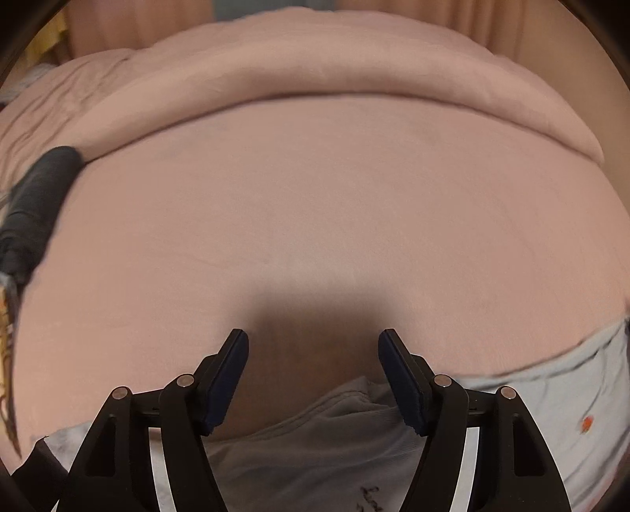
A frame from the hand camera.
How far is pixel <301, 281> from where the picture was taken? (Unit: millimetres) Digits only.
130
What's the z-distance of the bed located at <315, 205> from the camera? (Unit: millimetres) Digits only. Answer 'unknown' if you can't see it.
156
